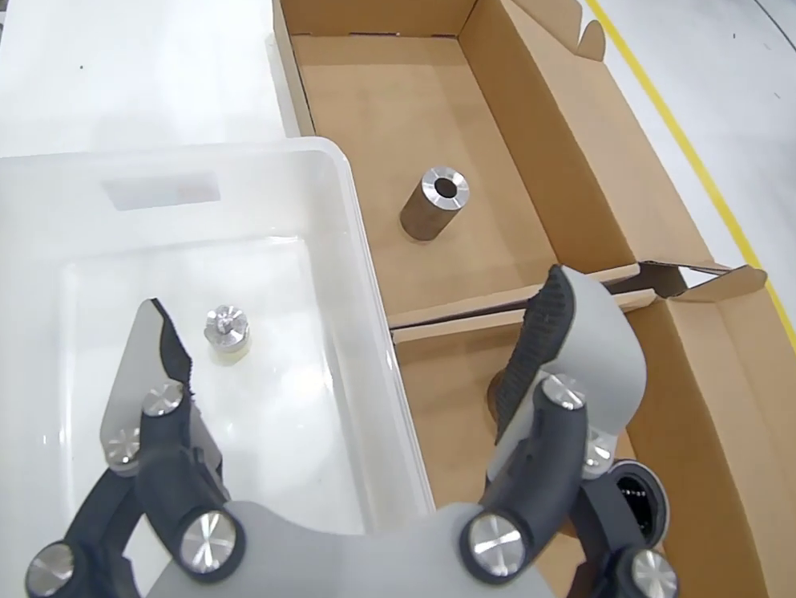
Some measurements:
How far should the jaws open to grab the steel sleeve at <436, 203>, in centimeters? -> 3.5
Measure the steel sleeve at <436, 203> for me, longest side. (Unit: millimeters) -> 62
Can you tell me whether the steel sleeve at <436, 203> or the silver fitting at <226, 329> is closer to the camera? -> silver fitting
